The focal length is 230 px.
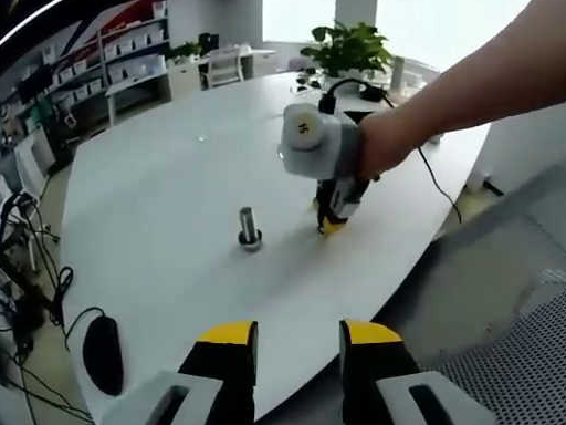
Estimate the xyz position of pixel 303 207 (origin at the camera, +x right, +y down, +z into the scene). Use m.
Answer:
(0.035, -0.009, 0.400)

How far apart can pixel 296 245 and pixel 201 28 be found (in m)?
6.095

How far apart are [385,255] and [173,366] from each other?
32.8 cm

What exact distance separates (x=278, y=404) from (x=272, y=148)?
50.9 centimetres

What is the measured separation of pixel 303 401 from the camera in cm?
19.0

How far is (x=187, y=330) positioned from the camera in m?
0.245

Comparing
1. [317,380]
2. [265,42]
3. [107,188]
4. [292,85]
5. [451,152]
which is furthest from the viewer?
[265,42]

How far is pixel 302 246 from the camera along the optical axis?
0.340 m

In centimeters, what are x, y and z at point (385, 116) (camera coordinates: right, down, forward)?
(10.4, -9.9, 20.9)

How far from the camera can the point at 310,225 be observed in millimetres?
369

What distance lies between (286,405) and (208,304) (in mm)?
158

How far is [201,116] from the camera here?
74.3 centimetres

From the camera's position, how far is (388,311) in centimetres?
26.8

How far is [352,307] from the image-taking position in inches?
10.51

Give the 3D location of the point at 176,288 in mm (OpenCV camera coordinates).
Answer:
(-149, 104, 288)

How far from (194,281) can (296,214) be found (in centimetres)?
19.6

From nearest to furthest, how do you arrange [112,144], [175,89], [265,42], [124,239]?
1. [124,239]
2. [112,144]
3. [175,89]
4. [265,42]

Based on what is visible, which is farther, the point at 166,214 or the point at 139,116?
the point at 139,116

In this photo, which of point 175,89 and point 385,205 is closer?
point 385,205

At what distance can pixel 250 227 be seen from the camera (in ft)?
1.019

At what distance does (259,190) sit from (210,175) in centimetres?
12.3

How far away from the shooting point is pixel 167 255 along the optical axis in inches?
12.94

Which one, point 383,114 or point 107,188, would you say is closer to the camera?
point 383,114
